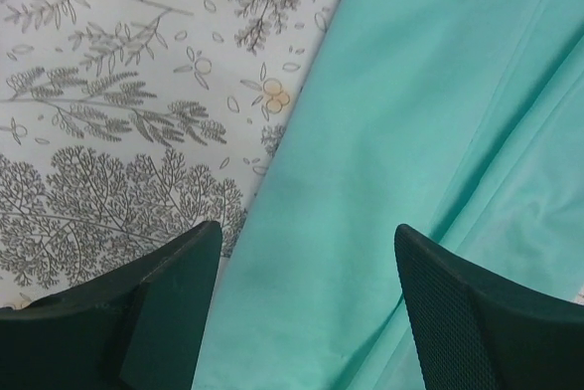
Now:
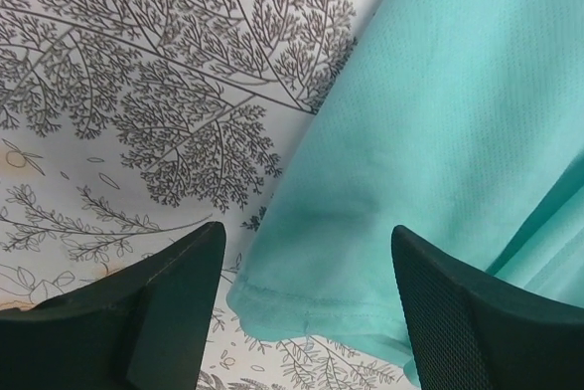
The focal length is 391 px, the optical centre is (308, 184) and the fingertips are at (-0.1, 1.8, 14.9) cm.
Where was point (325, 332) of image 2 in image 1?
out of view
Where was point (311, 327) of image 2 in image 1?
out of view
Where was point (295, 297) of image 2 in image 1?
out of view
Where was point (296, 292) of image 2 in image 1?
[231, 384]
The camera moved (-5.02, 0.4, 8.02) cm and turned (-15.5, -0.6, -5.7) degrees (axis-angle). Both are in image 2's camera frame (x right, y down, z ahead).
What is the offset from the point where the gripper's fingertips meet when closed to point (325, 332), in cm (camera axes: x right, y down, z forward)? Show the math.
Same point in image 1: out of view, so can't triangulate
Depth by eye ≈ 18.5 cm
Right of the camera = (x − centre x) × depth / focal length = (325 − 308) × 18.5 / 391 = 0.8 cm
Down from the camera = (y − centre y) × depth / focal length = (332 − 184) × 18.5 / 391 = 7.0 cm
From the fingertips = (right, down, depth) − fingertips = (0.8, 7.0, 18.5) − (-0.1, 1.8, 14.9) = (0.9, 5.2, 3.6) cm
Would closing now pinch that exact spot? no
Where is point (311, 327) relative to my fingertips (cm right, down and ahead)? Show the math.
Same point in image 1: out of view, so can't triangulate
Depth by eye ≈ 18.1 cm
Right of the camera = (x − centre x) × depth / focal length = (311 − 308) × 18.1 / 391 = 0.1 cm
Down from the camera = (y − centre y) × depth / focal length = (327 − 184) × 18.1 / 391 = 6.6 cm
From the fingertips = (right, down, depth) − fingertips = (0.1, 6.6, 18.1) − (-0.1, 1.8, 14.9) = (0.2, 4.8, 3.2) cm
Would closing now pinch that exact spot? no
